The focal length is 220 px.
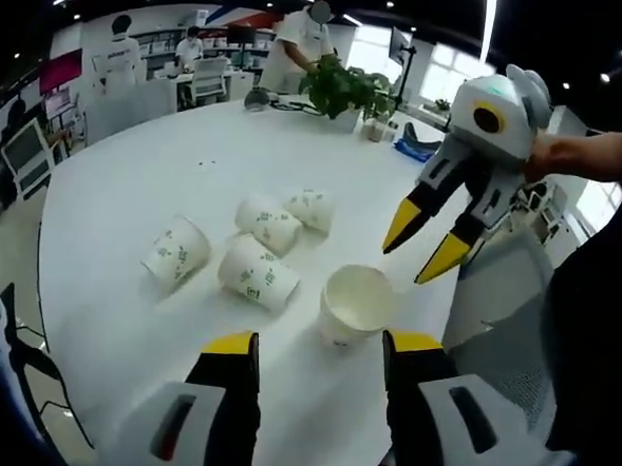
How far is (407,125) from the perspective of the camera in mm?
765

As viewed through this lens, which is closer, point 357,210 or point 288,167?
point 357,210

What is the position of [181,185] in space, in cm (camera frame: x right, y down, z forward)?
(-27.7, -10.1, 40.9)

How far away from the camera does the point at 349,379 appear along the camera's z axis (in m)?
0.215

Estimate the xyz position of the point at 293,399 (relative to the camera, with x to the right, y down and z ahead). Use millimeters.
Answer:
(-21, 179, 191)

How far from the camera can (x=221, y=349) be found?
8.5cm

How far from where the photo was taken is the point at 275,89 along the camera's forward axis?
1340mm

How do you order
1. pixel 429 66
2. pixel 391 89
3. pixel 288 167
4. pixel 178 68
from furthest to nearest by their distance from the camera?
1. pixel 429 66
2. pixel 178 68
3. pixel 391 89
4. pixel 288 167

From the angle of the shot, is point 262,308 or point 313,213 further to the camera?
point 313,213

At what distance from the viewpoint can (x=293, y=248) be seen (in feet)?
1.134

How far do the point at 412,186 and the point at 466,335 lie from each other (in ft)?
1.407

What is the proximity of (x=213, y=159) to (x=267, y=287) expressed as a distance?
412 millimetres

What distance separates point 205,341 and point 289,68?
159.8 cm

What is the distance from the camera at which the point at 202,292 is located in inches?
10.31

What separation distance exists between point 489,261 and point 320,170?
0.451 metres

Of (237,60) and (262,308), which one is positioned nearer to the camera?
(262,308)

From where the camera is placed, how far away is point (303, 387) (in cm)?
20.2

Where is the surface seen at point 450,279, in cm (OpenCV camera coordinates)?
(25.7, 8.8, 34.8)

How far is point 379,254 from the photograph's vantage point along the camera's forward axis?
0.368 metres

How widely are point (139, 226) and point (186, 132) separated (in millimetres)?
463

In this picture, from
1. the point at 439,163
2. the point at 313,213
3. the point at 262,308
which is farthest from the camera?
the point at 313,213

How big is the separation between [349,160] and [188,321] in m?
0.568

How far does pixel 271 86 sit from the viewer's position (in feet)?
4.375
